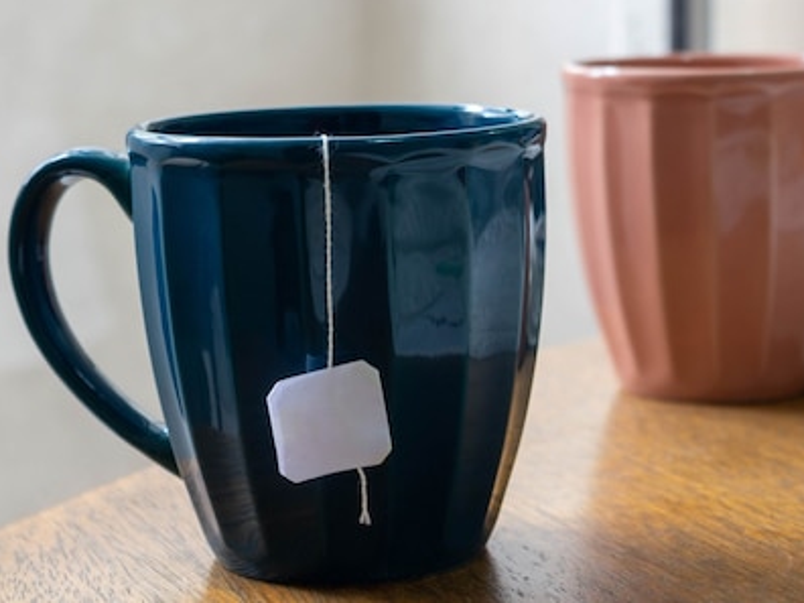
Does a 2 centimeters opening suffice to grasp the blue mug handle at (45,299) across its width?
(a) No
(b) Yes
(a) No
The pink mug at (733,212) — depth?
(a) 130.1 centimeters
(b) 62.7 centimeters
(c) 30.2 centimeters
(b) 62.7 centimeters
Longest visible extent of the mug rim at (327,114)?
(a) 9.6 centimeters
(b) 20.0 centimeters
(a) 9.6 centimeters
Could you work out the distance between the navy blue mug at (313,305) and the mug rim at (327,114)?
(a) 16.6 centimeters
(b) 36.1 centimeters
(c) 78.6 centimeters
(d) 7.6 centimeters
(d) 7.6 centimeters
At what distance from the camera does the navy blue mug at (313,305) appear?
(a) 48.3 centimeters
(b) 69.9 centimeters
(a) 48.3 centimeters
